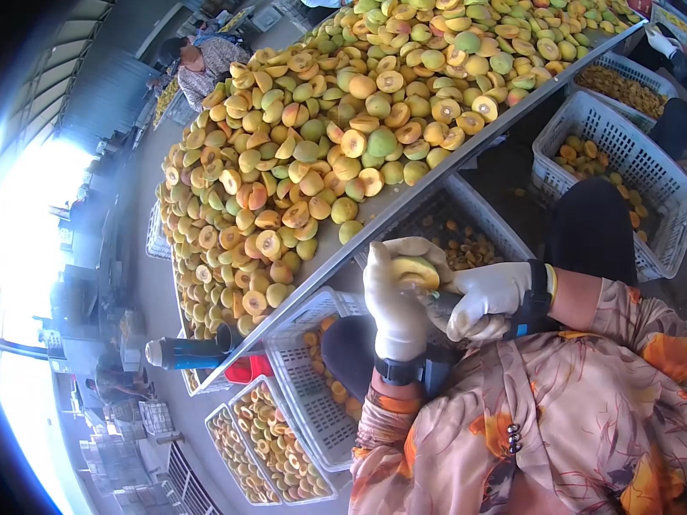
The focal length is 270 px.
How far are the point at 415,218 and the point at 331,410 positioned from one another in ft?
2.59

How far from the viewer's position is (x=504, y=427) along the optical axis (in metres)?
0.17

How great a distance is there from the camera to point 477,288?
259 mm

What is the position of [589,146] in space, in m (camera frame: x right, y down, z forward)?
(0.831, -0.409, 0.552)

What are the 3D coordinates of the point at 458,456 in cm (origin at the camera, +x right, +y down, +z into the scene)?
(9.7, 18.2, 17.3)

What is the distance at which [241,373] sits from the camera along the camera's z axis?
1056 millimetres

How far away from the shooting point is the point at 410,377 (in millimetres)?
304

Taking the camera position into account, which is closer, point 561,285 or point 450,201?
point 561,285

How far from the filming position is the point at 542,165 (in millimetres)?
512

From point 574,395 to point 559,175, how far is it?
0.60 m

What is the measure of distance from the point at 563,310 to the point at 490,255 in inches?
22.62

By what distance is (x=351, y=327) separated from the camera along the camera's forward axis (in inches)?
17.84

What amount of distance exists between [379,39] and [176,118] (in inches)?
147.50

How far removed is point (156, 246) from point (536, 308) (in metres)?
1.59

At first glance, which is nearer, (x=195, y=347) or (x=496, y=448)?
(x=496, y=448)

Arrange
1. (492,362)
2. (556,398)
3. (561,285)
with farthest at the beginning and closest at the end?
1. (492,362)
2. (561,285)
3. (556,398)

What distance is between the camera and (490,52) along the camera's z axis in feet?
1.28

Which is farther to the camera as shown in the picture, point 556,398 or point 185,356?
point 185,356

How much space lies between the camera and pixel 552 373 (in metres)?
0.18

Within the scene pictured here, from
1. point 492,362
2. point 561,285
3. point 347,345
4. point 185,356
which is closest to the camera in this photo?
point 561,285

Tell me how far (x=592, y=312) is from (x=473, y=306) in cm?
15.4

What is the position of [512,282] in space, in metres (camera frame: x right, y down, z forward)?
(0.184, 0.026, 0.246)

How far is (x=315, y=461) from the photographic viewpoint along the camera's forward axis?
0.69 m
